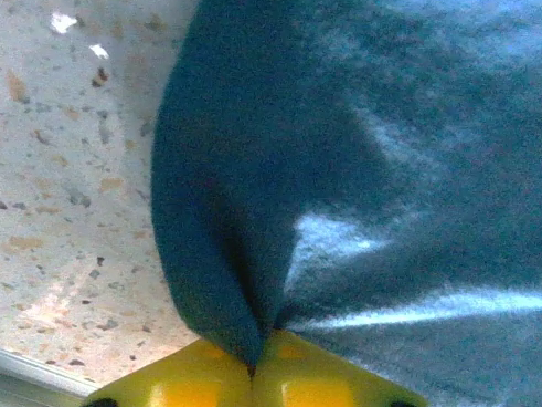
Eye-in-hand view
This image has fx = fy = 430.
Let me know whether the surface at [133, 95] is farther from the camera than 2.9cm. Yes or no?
Yes.
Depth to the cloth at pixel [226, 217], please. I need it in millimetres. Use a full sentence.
The distance between the lens and the cloth at pixel [226, 217] is 72mm.
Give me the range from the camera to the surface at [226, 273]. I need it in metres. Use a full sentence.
Seen from the camera, the surface at [226, 273] lies at a depth of 0.079m.
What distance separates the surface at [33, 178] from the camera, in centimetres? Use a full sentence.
From the lens, the surface at [33, 178] is about 6.9cm away.
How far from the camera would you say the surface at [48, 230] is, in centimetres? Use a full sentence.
From the lens, the surface at [48, 230] is about 7.5cm away.
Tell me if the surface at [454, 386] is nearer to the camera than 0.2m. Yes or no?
Yes.
